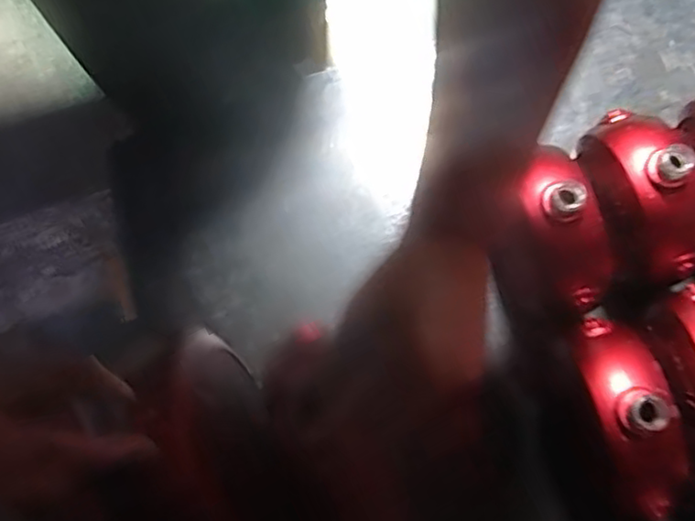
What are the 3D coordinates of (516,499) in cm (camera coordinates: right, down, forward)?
(13.7, 19.0, 52.1)

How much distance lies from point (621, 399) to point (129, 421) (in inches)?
11.57

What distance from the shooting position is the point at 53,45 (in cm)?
86.4

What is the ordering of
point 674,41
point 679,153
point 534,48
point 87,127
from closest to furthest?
point 534,48, point 679,153, point 674,41, point 87,127

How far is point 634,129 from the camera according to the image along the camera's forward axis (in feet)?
1.564

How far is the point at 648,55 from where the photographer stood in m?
0.624

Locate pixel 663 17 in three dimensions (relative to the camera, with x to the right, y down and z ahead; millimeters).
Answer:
(316, -242, 631)

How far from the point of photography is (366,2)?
3.076 ft

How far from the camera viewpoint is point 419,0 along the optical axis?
904 mm

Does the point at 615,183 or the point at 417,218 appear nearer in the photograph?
the point at 417,218

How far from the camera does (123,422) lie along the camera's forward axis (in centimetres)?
33.5

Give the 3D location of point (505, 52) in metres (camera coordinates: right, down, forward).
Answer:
(0.075, -0.098, 0.304)

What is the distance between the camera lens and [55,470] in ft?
1.049

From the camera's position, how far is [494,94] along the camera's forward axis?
0.313m

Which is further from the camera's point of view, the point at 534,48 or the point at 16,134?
the point at 16,134

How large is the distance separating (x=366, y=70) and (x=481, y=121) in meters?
0.660

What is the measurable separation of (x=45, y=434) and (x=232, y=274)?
292 millimetres

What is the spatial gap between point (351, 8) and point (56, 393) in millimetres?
754

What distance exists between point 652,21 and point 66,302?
2.284 ft

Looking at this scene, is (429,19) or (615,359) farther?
(429,19)

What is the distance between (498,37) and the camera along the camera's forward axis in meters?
0.302

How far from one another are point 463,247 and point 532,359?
254mm

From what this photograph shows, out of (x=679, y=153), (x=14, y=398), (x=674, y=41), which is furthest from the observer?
(x=674, y=41)
